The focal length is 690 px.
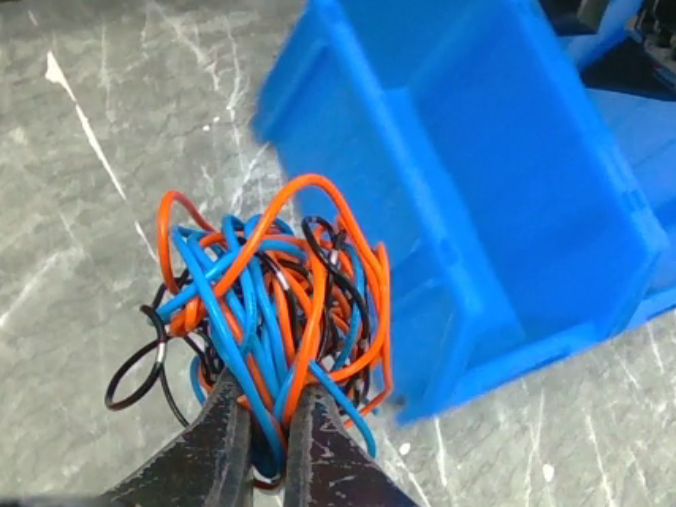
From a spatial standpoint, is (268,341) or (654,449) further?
(654,449)

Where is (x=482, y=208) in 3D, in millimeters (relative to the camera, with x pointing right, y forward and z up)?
(97, 472, 30)

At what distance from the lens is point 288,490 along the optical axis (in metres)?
0.084

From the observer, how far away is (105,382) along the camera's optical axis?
33.2 cm

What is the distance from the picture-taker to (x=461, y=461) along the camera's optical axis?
1.331ft

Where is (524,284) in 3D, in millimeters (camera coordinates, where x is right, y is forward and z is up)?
(123, 457, -21)

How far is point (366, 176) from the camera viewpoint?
36.2 centimetres

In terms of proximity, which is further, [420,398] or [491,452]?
[491,452]

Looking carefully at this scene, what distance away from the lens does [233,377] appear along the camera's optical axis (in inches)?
4.96

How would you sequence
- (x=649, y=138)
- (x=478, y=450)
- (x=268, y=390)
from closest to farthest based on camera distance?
(x=268, y=390)
(x=478, y=450)
(x=649, y=138)

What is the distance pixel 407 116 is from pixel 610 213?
6.39 inches

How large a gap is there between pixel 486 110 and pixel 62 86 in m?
0.262

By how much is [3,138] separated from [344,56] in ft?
0.609

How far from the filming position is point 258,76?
0.462 m

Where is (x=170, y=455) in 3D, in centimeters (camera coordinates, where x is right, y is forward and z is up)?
(-2.3, 9.2, -2.8)

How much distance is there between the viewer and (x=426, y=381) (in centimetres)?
35.6

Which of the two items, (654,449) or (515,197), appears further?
(654,449)

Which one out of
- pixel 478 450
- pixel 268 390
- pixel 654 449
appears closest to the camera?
pixel 268 390

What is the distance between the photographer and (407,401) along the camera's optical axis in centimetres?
38.1

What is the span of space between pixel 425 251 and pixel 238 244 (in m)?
0.210

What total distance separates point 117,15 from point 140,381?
0.767 feet

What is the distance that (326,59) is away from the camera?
1.194 ft

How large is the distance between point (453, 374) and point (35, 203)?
234 millimetres
